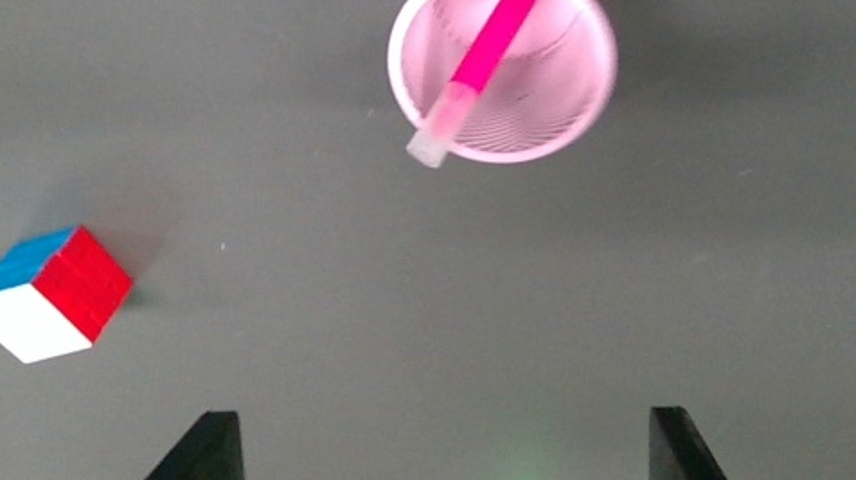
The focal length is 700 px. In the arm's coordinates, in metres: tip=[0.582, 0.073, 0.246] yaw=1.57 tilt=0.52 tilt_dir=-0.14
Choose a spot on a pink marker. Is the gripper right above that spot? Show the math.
Pink marker: pixel (493, 49)
Where the gripper would land: (509, 39)
Offset right in the image ≈ -0.003 m
Offset up in the image ≈ 0.022 m
Image right, in the arm's axes = (cos(yaw), sin(yaw)) = (cos(1.57), sin(1.57)) = (0.001, 1.000)
Image up, in the arm's axes = (-sin(yaw), cos(yaw)) = (-1.000, 0.001)
Move = offset right × image right + offset up × image up = -0.003 × (0.001, 1.000) + 0.022 × (-1.000, 0.001) = (-0.022, -0.003) m
Goal = tip + move = (0.582, 0.073) + (-0.022, -0.003) = (0.560, 0.070) m
Distance to move = √((-0.022)² + (-0.003)²) = 0.022 m
Lined up (within 0.02 m)? 0.022 ≥ 0.02, so no
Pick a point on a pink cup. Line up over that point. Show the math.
Pink cup: pixel (569, 96)
Where the gripper would land: (509, 39)
Offset right in the image ≈ 0.030 m
Offset up in the image ≈ 0.000 m
Image right, in the arm's axes = (cos(yaw), sin(yaw)) = (cos(1.57), sin(1.57)) = (0.001, 1.000)
Image up, in the arm's axes = (-sin(yaw), cos(yaw)) = (-1.000, 0.001)
Move = offset right × image right + offset up × image up = 0.030 × (0.001, 1.000) + 0.000 × (-1.000, 0.001) = (0.000, 0.030) m
Goal = tip + move = (0.582, 0.073) + (0.000, 0.030) = (0.582, 0.103) m
Distance to move = √(0.000² + 0.030²) = 0.030 m
Already lined up (within 0.02 m)? 0.030 ≥ 0.02, so no
